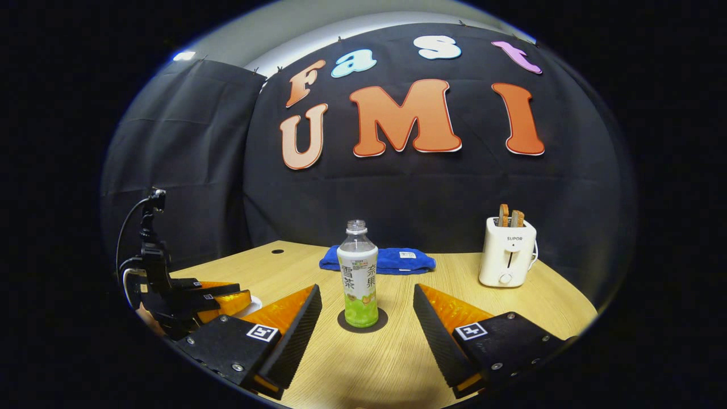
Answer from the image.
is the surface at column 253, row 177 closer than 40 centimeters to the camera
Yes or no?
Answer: No.
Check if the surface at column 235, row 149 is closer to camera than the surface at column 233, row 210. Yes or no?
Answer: Yes.
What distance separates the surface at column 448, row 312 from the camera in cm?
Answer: About 8.7 centimeters.
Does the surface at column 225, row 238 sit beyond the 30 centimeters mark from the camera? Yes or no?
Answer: Yes.
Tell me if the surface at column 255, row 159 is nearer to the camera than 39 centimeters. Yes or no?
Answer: No.
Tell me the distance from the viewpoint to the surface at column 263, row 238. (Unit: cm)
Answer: About 87.0 centimeters.
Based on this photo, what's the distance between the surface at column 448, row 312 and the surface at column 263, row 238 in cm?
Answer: About 101.6 centimeters.
